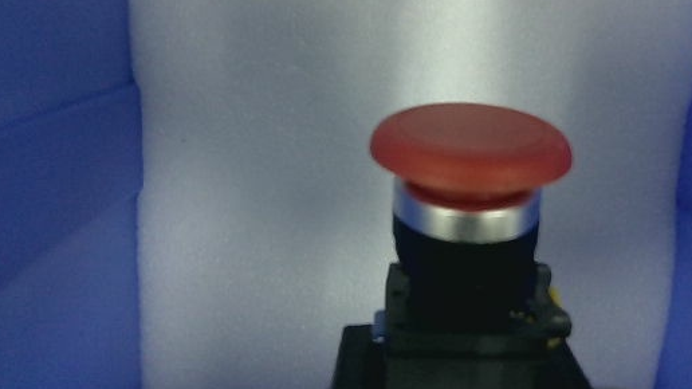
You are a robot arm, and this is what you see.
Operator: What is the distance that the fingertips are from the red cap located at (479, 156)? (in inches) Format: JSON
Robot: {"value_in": 2.7}
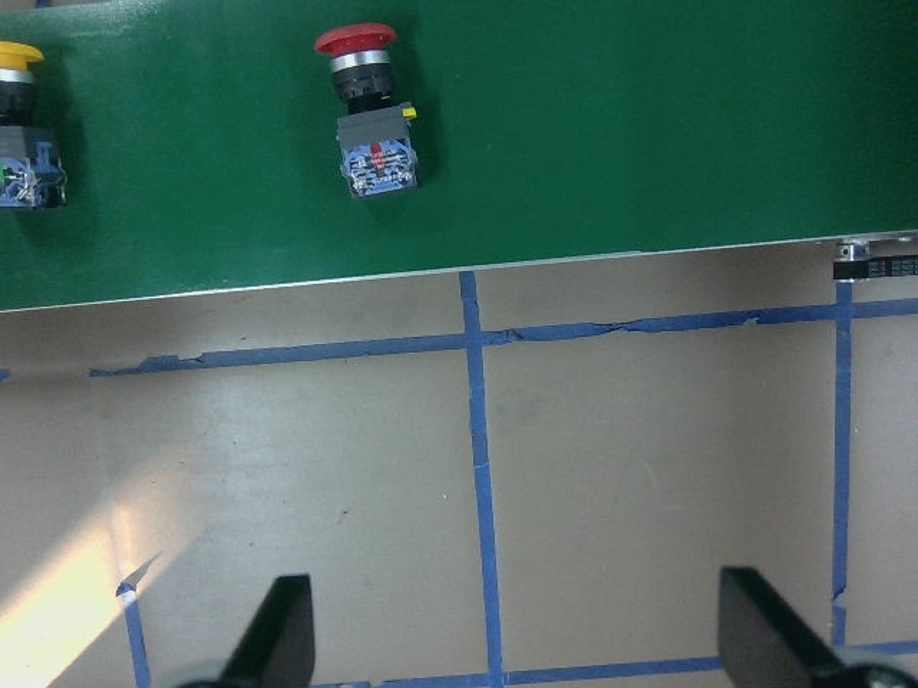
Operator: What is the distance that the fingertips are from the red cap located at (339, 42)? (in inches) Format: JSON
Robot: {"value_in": 10.2}
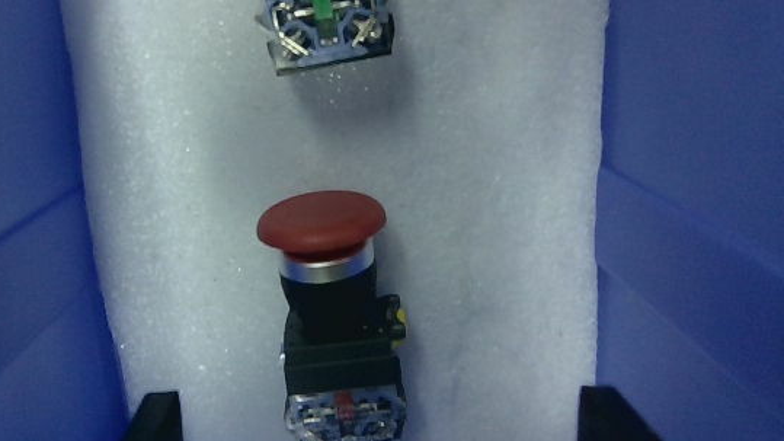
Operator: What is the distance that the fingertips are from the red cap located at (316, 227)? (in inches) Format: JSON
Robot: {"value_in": 2.1}
